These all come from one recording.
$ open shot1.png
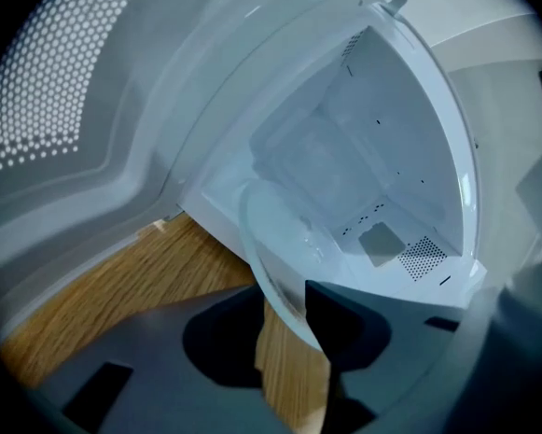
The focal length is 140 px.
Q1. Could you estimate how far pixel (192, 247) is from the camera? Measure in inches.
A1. 4.8in

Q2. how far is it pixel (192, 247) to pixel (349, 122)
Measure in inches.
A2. 12.1in

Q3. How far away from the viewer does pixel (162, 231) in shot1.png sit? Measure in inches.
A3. 4.3in

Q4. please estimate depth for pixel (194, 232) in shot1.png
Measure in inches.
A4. 5.2in

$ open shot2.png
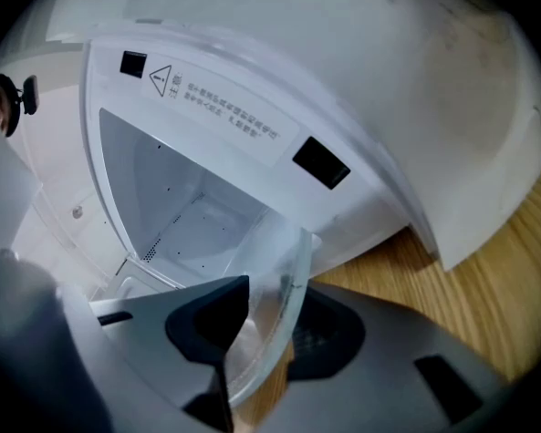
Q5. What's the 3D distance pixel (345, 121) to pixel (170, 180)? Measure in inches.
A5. 11.5in

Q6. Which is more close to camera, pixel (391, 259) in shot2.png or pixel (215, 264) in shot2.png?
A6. pixel (391, 259) in shot2.png

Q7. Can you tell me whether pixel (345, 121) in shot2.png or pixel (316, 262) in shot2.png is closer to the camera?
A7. pixel (345, 121) in shot2.png

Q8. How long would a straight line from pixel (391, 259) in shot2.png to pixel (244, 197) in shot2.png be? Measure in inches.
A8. 14.0in

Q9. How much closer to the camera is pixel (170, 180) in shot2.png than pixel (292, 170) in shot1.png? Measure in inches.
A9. 3.8in

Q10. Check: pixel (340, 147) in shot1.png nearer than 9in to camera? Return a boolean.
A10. false

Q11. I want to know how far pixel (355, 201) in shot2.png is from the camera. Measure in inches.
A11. 2.2in

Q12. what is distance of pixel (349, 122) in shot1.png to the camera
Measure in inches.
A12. 8.1in

